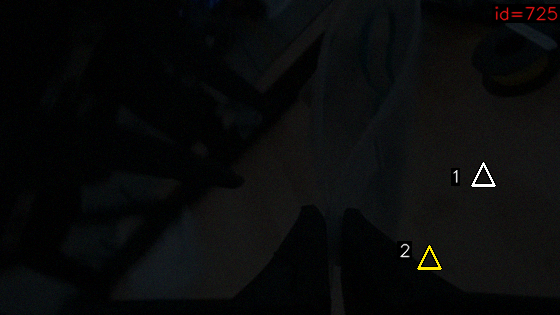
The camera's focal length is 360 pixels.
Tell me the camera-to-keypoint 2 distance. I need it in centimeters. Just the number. 30.6
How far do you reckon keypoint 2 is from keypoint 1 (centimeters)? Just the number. 8.8
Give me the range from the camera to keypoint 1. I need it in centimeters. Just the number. 31.4
